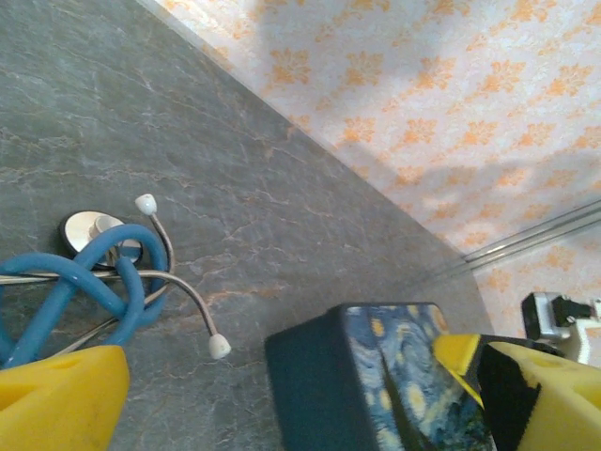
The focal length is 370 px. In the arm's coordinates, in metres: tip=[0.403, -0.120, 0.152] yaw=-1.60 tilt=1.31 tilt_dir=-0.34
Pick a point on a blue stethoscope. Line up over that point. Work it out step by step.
Blue stethoscope: pixel (139, 272)
Going straight down, the gripper lands at: (73, 441)
Error right in the picture ≈ -0.002 m
Error up in the picture ≈ 0.081 m
Picture right, in the arm's axes = (cos(yaw), sin(yaw)) = (cos(-1.60), sin(-1.60)) = (-0.029, -1.000)
Picture up, in the arm's axes = (-sin(yaw), cos(yaw)) = (1.000, -0.029)
Move = error right × picture right + error up × picture up = -0.002 × (-0.029, -1.000) + 0.081 × (1.000, -0.029) = (0.081, 0.000) m
New position = tip + move = (0.403, -0.120) + (0.081, 0.000) = (0.484, -0.120) m
Distance to move = √(0.081² + 0.000²) = 0.081 m
Lined up already (within 0.02 m)? 0.081 ≥ 0.02, so no
